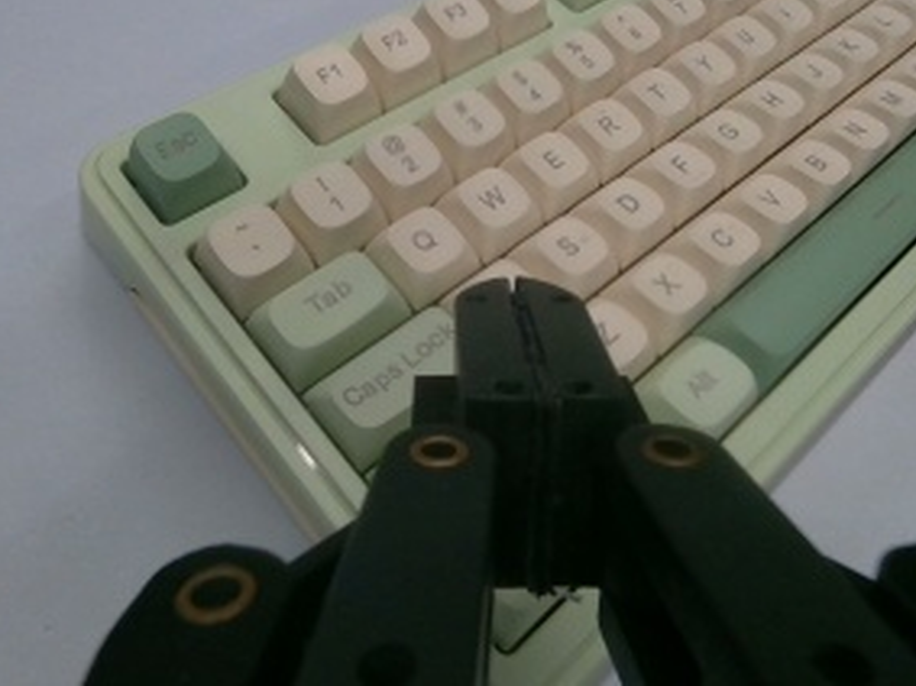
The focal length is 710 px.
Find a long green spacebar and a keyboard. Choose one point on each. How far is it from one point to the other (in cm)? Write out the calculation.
Long green spacebar: pixel (797, 296), depth ≈ 14.6 cm
Keyboard: pixel (716, 118), depth ≈ 17.1 cm
Difference across the image ≈ 4.4 cm
Depth difference = 17.1 - 14.6 = 2.5 cm
Straight-line distance = sqrt(difference across the image^2 + depth difference^2) = sqrt(4.4^2 + 2.5^2) = 5.1 cm
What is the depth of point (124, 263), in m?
0.150
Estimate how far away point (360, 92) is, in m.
0.158
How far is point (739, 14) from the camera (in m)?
0.199
